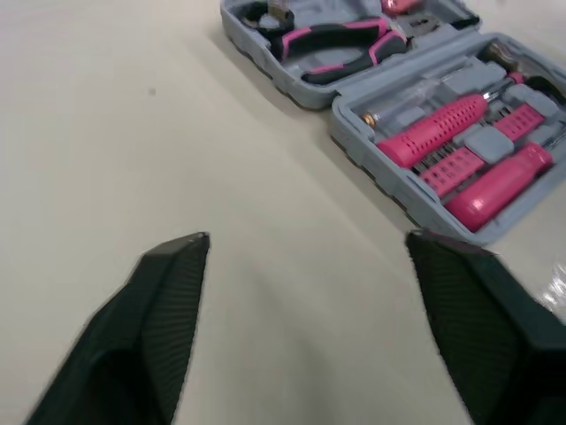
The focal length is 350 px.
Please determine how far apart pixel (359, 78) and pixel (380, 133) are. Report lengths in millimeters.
roughly 45mm
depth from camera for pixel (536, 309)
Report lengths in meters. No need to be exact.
About 0.06m from the camera.
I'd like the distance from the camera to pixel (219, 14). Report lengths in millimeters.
Maybe 278mm.
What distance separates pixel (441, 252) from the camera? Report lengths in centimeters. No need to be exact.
Looks like 8cm.
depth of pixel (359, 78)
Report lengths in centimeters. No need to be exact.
Pixel (359, 78) sits about 23cm away.
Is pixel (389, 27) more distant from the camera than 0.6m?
No
